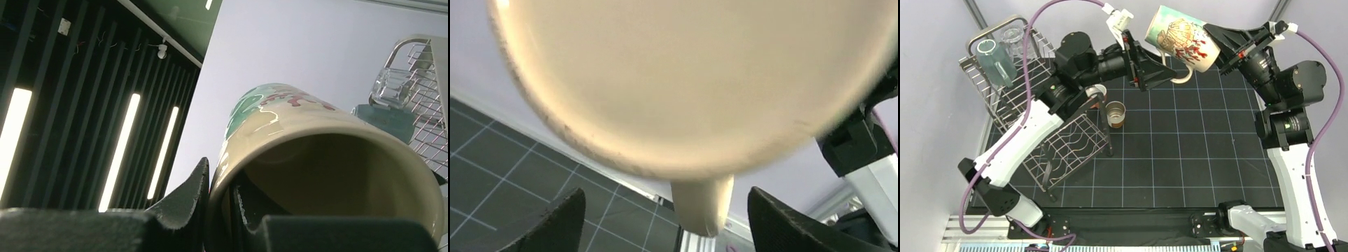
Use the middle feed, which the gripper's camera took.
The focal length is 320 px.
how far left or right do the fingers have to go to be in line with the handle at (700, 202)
0.5 in to the right
